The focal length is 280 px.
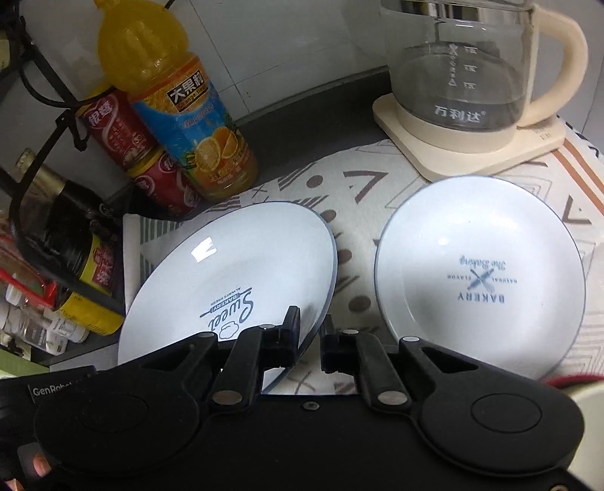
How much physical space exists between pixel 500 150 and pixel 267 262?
0.812ft

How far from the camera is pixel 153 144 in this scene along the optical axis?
0.266 meters

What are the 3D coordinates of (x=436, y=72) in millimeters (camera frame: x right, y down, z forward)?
(101, -142, 177)

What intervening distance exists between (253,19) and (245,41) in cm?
3.0

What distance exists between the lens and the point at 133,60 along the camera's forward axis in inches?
6.37

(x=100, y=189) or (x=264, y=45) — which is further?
(x=100, y=189)

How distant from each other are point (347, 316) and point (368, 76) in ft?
0.991

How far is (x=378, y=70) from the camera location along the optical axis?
0.317 metres

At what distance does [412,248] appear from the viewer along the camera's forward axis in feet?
0.693

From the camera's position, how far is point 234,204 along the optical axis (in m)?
0.308

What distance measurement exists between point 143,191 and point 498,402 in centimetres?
36.8

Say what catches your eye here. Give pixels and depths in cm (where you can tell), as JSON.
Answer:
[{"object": "clear kettle", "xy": [464, 76]}, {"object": "patterned cloth", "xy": [351, 196], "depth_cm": 27.0}, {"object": "orange juice bottle", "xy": [189, 125], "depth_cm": 22.9}]

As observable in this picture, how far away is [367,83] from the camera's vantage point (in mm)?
319

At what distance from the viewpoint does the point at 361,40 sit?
11.16 inches

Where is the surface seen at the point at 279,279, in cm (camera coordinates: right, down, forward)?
(-2.1, 2.1, 19.4)

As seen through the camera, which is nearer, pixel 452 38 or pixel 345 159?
pixel 452 38

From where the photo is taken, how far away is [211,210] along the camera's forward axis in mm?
314
